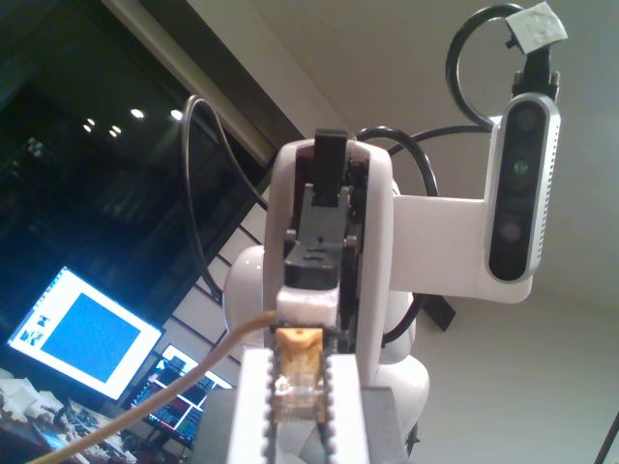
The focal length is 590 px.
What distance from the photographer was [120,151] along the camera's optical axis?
2293 mm

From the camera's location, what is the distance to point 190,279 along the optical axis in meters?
2.506

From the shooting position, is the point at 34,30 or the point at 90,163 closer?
the point at 34,30

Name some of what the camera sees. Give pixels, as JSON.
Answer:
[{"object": "yellow cable", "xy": [175, 391]}]

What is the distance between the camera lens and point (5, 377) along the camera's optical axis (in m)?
1.745

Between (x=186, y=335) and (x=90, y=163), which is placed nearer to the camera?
(x=90, y=163)

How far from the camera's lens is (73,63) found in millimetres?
2140

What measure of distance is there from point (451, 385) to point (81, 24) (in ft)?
6.826

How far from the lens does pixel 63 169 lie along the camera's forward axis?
7.277ft

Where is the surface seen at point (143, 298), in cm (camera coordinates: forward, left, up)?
(242.6, 68.5, -25.3)

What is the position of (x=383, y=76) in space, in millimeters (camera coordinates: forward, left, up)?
(2040, -251, 550)

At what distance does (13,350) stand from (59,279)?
232mm

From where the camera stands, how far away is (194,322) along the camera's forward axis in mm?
2465

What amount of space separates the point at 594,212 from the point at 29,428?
188.8cm

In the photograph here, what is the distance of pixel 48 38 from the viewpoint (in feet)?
6.856

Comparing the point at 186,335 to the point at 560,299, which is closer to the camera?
the point at 186,335

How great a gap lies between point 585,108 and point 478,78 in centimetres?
31.7

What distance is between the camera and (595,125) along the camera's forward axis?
1755 millimetres
